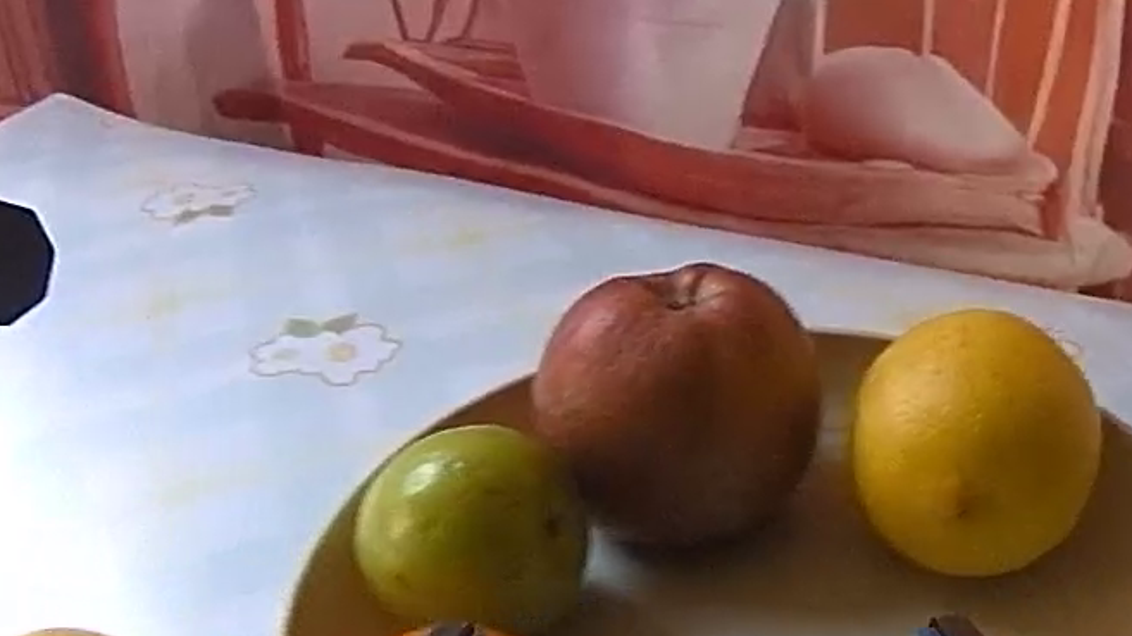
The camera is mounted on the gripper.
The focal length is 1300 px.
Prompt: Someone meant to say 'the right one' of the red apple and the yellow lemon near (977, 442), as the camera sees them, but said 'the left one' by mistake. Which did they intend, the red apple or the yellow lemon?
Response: the yellow lemon

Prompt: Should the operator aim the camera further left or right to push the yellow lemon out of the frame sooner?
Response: left

